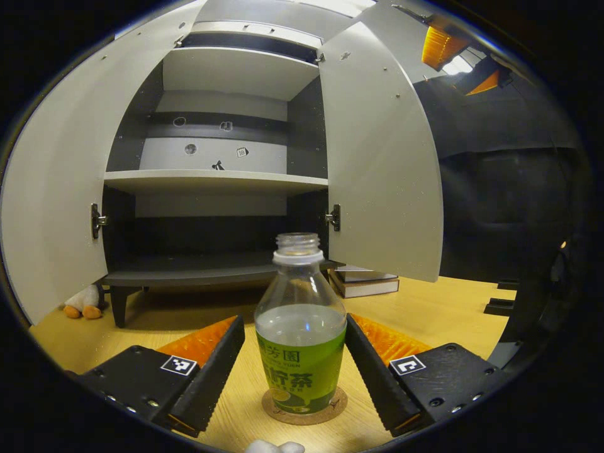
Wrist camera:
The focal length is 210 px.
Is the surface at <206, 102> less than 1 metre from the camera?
yes
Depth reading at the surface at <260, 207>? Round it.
0.63 metres
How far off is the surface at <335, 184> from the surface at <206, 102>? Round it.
0.56 metres
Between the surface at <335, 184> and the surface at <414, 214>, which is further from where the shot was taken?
the surface at <335, 184>
